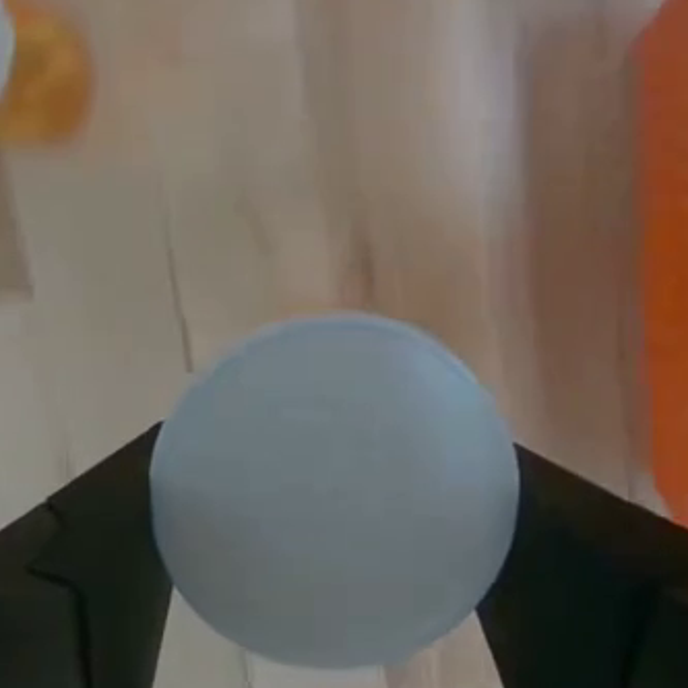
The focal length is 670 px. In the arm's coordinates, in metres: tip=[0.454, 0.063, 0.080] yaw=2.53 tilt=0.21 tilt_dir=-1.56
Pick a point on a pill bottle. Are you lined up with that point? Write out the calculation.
Pill bottle: at (333, 486)
Going straight down, the gripper lands at: (314, 443)
Error right in the picture ≈ 0.003 m
Error up in the picture ≈ 0.007 m (as if seen from straight overhead; perspective puts the point's pixel below the landing spot)
Picture right, in the arm's axes = (cos(yaw), sin(yaw)) = (cos(2.53), sin(2.53)) = (-0.819, 0.574)
Picture up, in the arm's axes = (-sin(yaw), cos(yaw)) = (-0.574, -0.819)
Move = error right × picture right + error up × picture up = 0.003 × (-0.819, 0.574) + 0.007 × (-0.574, -0.819) = (-0.006, -0.004) m
Goal = tip + move = (0.454, 0.063) + (-0.006, -0.004) = (0.448, 0.059) m
Length of the move = √((-0.006)² + (-0.004)²) = 0.007 m
Lined up (within 0.02 m)? 0.007 < 0.02, so yes
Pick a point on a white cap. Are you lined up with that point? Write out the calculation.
White cap: at (333, 368)
Going straight down, the gripper lands at: (314, 443)
Error right in the picture ≈ 0.002 m
Error up in the picture ≈ 0.021 m
Picture right, in the arm's axes = (cos(yaw), sin(yaw)) = (cos(2.53), sin(2.53)) = (-0.819, 0.574)
Picture up, in the arm's axes = (-sin(yaw), cos(yaw)) = (-0.574, -0.819)
Move = error right × picture right + error up × picture up = 0.002 × (-0.819, 0.574) + 0.021 × (-0.574, -0.819) = (-0.014, -0.016) m
Goal = tip + move = (0.454, 0.063) + (-0.014, -0.016) = (0.440, 0.047) m
Length of the move = √((-0.014)² + (-0.016)²) = 0.021 m
Lined up (within 0.02 m)? 0.021 ≥ 0.02, so no
